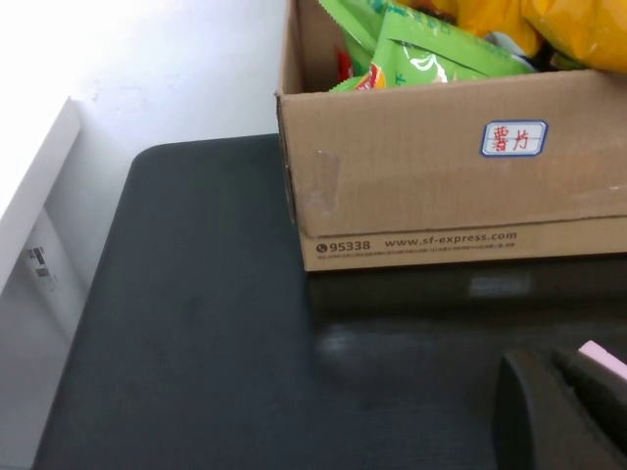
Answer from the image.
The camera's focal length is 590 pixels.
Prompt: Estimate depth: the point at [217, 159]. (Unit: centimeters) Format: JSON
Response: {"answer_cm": 56.8}

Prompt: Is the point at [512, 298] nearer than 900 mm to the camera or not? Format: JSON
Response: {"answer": true}

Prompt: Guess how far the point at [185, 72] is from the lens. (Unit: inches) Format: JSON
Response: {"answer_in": 21.9}

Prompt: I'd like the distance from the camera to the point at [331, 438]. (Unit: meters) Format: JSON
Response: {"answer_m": 0.331}

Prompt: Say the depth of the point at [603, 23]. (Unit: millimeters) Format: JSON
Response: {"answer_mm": 314}

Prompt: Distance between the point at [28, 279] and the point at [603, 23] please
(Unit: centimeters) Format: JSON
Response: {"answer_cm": 53.0}

